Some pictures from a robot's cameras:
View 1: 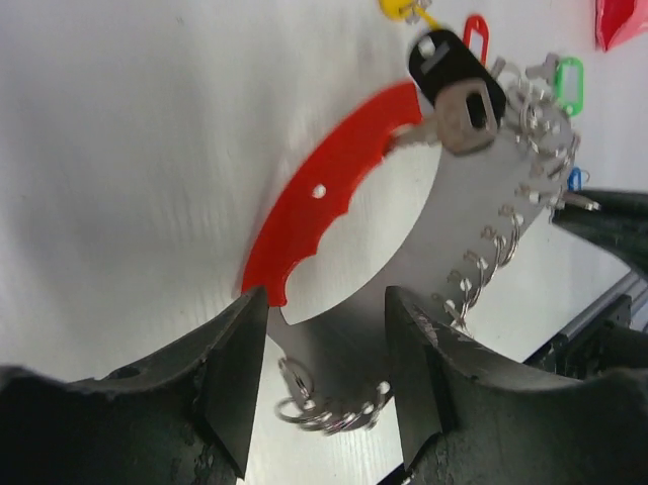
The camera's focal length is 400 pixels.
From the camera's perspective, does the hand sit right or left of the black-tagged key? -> left
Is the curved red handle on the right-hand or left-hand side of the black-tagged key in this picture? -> left
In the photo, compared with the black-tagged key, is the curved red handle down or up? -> down
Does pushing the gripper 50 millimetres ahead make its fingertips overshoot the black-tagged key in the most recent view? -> no
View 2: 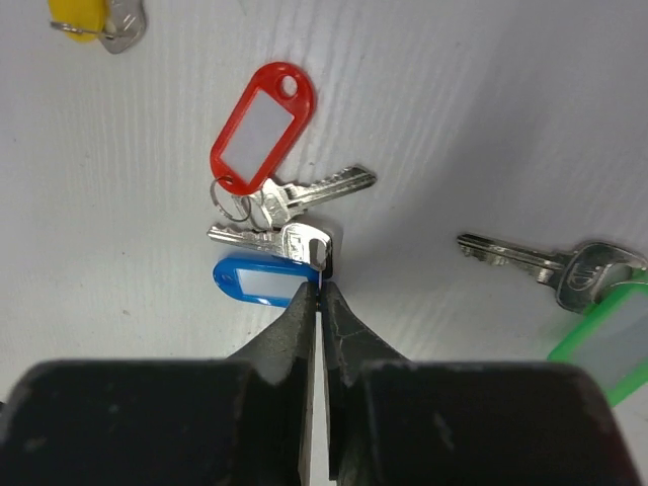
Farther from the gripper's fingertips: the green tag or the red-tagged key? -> the green tag
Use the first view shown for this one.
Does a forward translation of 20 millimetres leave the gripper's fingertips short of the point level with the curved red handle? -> yes
